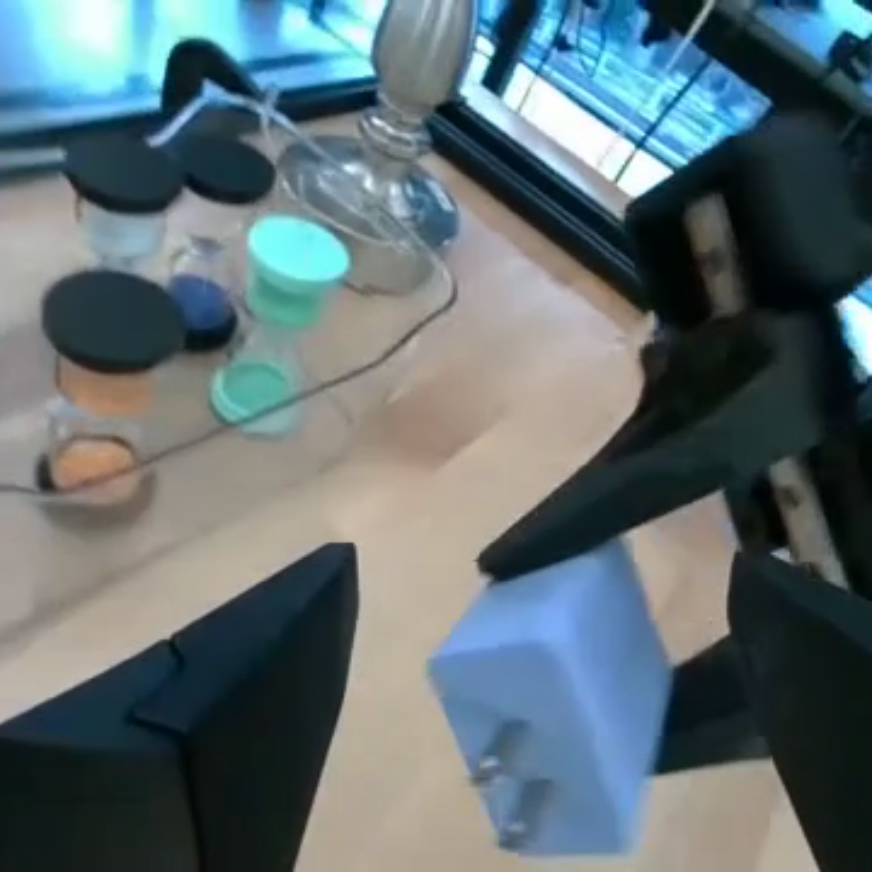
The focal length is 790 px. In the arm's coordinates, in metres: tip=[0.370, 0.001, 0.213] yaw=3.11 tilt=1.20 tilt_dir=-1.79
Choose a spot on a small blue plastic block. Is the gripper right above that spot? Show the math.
Small blue plastic block: pixel (548, 667)
Going straight down, the gripper lands: below the image
Error right in the image ≈ 0.021 m
Error up in the image ≈ 0.010 m
Image right, in the arm's axes = (cos(yaw), sin(yaw)) = (cos(3.11), sin(3.11)) = (-1.000, 0.032)
Image up, in the arm's axes = (-sin(yaw), cos(yaw)) = (-0.032, -1.000)
Move = error right × image right + error up × image up = 0.021 × (-1.000, 0.032) + 0.010 × (-0.032, -1.000) = (-0.021, -0.009) m
New position = tip + move = (0.370, 0.001) + (-0.021, -0.009) = (0.349, -0.008) m
Length of the move = √((-0.021)² + (-0.009)²) = 0.023 m
Lined up (within 0.02 m)? 0.023 ≥ 0.02, so no
